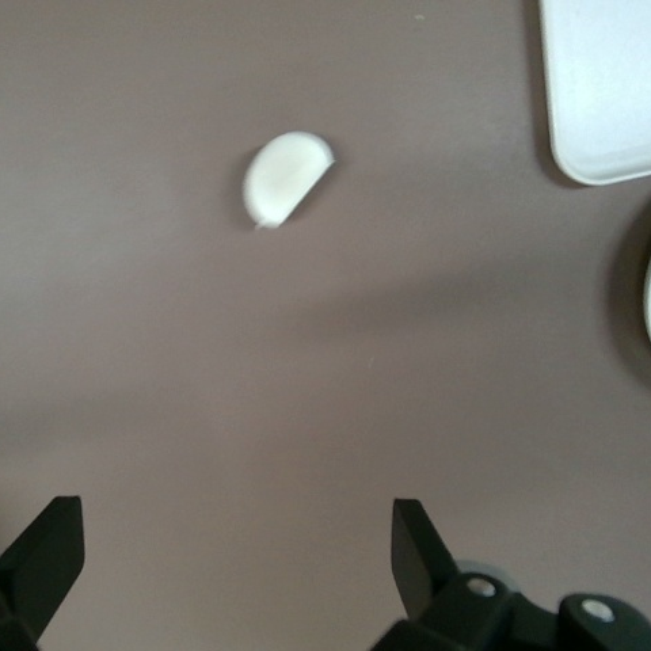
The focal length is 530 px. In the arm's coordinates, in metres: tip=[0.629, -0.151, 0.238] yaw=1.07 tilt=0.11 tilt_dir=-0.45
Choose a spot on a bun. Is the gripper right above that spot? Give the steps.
Bun: pixel (285, 178)
Going straight down, the gripper lands at: (254, 350)
Offset right in the picture ≈ 0.024 m
Offset up in the picture ≈ 0.124 m
Picture right, in the arm's axes = (cos(yaw), sin(yaw)) = (cos(1.07), sin(1.07)) = (0.480, 0.877)
Picture up, in the arm's axes = (-sin(yaw), cos(yaw)) = (-0.877, 0.480)
Move = offset right × picture right + offset up × picture up = 0.024 × (0.480, 0.877) + 0.124 × (-0.877, 0.480) = (-0.097, 0.081) m
Goal = tip + move = (0.629, -0.151) + (-0.097, 0.081) = (0.532, -0.070) m
Length of the move = √((-0.097)² + 0.081²) = 0.126 m
Lined up (within 0.02 m)? 0.126 ≥ 0.02, so no
